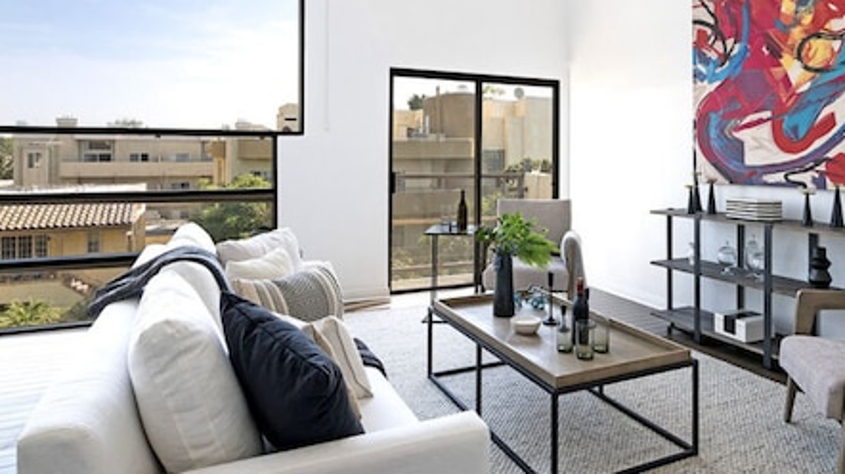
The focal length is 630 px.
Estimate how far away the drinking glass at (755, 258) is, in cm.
429.3
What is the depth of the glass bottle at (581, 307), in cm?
277.3
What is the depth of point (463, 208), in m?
5.164
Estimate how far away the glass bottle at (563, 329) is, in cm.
286.7
